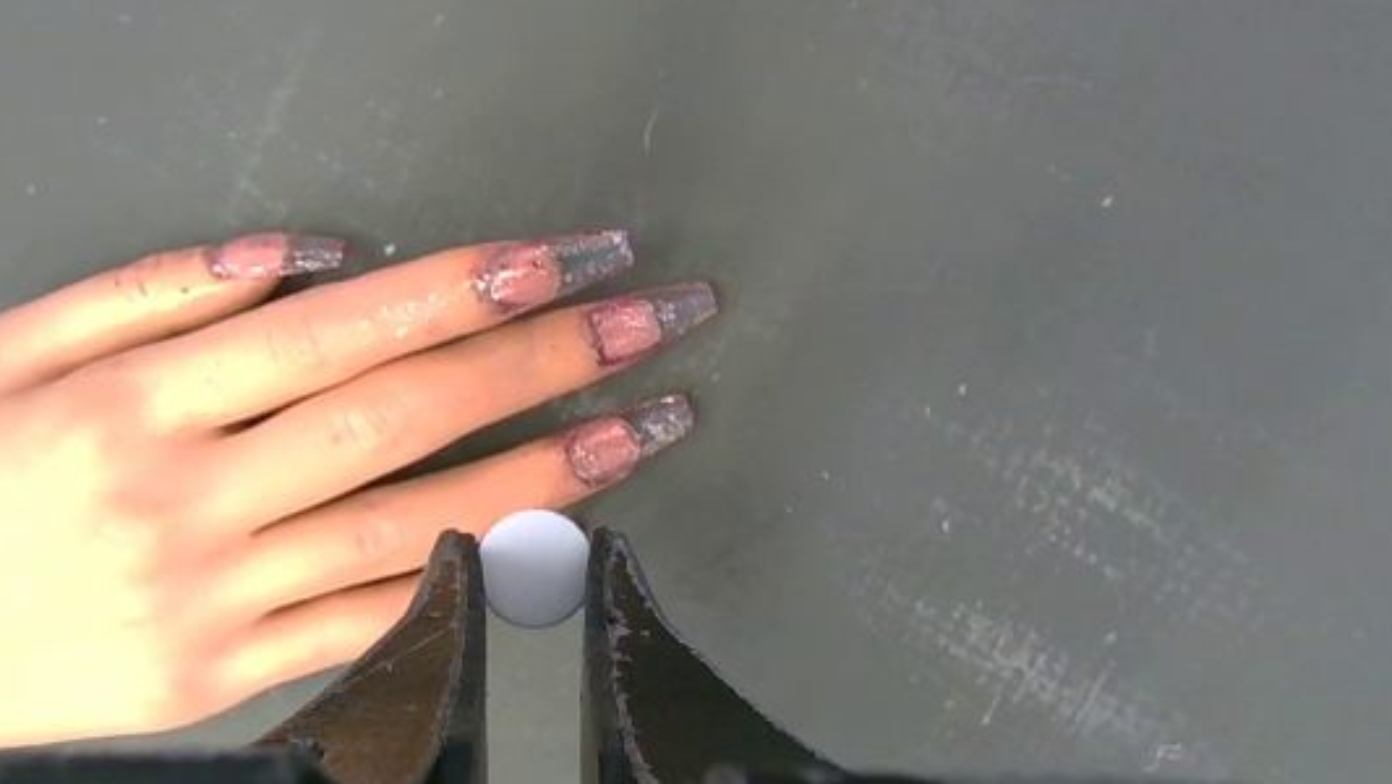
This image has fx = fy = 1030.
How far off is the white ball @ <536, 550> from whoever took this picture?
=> It's 13.2 cm away.
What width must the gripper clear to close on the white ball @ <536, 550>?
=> Roughly 1.3 cm.
